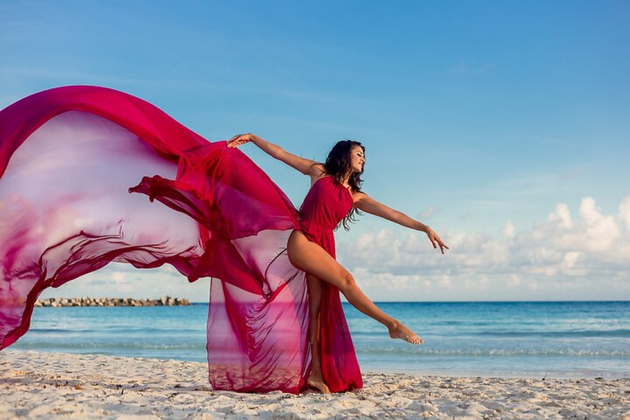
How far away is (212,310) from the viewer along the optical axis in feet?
18.0

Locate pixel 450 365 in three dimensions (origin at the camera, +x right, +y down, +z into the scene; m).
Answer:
(2.43, 2.78, 11.45)

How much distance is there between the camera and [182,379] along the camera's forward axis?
7.12 metres

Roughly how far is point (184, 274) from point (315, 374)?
1.47 m

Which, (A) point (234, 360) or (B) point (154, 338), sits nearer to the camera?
(A) point (234, 360)

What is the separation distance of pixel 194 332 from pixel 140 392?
16.6 m

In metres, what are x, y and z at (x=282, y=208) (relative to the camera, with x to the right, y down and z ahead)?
(-0.28, -0.01, 5.48)

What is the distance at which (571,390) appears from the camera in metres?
6.51

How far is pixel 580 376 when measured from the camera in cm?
983

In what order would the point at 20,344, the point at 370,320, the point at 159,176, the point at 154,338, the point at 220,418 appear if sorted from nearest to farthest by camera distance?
the point at 220,418, the point at 159,176, the point at 20,344, the point at 154,338, the point at 370,320

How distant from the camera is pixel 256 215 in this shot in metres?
5.38

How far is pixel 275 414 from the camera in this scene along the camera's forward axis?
451 cm

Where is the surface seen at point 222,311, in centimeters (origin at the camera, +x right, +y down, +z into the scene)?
(-79, 87, 547)

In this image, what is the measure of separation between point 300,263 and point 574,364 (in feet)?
27.7

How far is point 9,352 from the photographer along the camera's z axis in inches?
433

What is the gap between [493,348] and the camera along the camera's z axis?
15180 millimetres

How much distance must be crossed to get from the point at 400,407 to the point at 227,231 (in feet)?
6.56

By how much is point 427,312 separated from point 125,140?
39131 millimetres

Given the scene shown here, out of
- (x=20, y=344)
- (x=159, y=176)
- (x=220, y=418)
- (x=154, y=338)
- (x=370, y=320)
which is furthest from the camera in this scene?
(x=370, y=320)

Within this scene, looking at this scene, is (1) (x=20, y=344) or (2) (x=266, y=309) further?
(1) (x=20, y=344)

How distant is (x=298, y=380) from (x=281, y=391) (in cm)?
19

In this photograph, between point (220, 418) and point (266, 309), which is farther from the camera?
point (266, 309)

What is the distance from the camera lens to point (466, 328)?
25.1m
